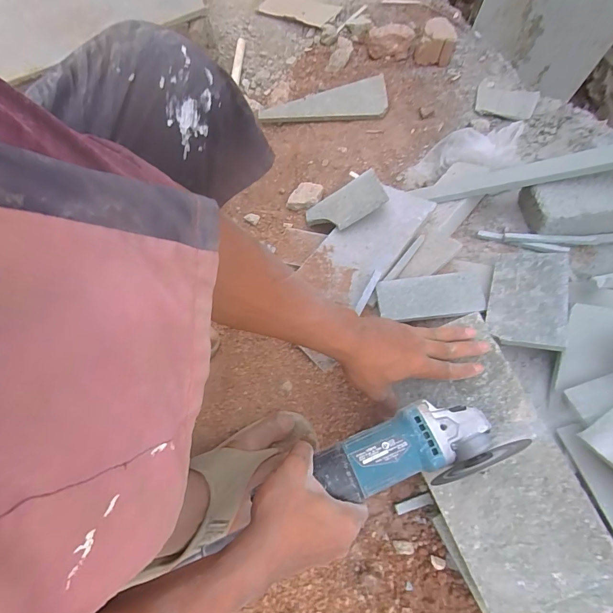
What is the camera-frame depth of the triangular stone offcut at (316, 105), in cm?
84.6
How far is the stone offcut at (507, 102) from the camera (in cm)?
80.5
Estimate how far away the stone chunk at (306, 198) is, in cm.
73.9
